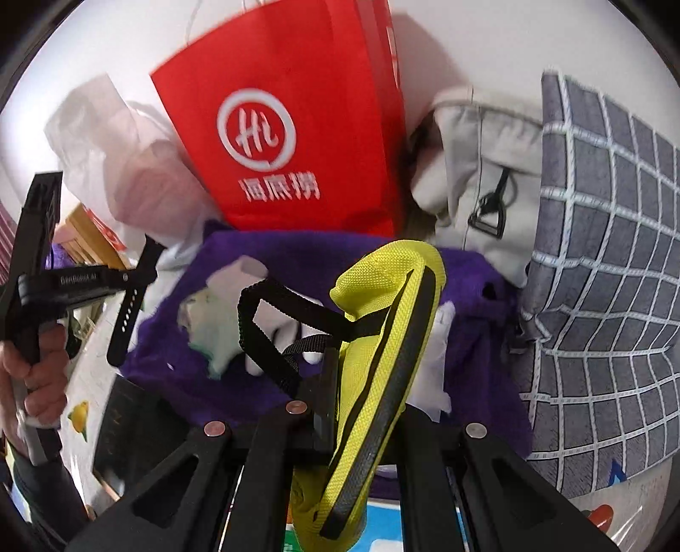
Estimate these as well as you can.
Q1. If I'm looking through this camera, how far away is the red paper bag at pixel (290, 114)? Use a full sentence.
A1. From the viewpoint of this photo, the red paper bag at pixel (290, 114) is 17.6 cm away.

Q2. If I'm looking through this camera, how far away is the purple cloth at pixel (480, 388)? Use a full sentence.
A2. The distance from the camera to the purple cloth at pixel (480, 388) is 15.5 cm.

